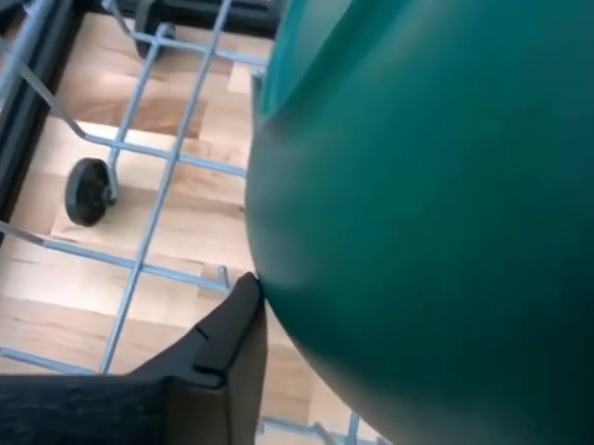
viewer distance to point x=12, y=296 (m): 0.223
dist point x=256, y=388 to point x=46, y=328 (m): 0.197
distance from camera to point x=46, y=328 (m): 0.220
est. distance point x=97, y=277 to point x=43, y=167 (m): 0.080
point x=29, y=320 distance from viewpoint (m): 0.220
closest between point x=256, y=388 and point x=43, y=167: point x=256, y=388
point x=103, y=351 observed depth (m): 0.220
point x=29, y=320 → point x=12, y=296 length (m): 0.018
